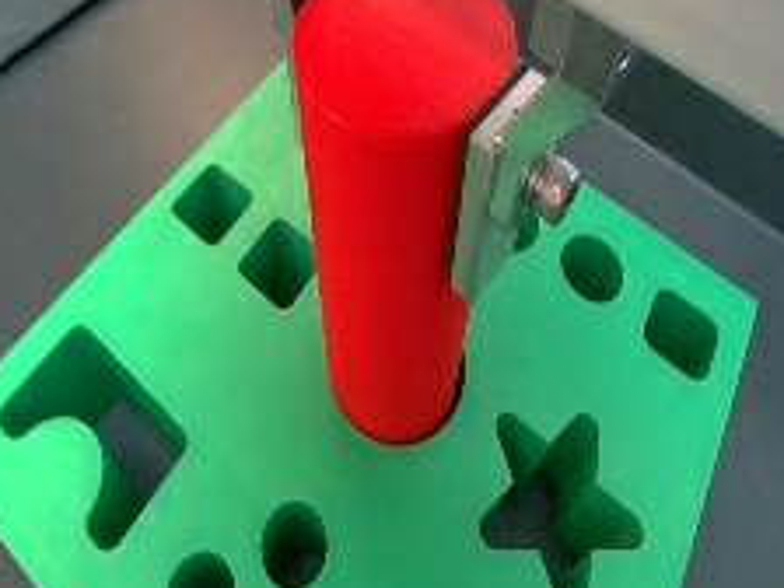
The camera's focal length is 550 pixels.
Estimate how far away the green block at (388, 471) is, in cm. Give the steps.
Real span ≈ 24.0 cm
Opposite edges: (31, 335), (681, 583)
Apparent span = √((681 - 31)² + (583 - 335)²) = 696 px
Distance = focal length × real span / apparent span = 550 × 24.0 / 696 = 19.0 cm
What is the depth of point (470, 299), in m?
0.133
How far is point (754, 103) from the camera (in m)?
0.067
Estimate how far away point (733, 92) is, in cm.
6.9
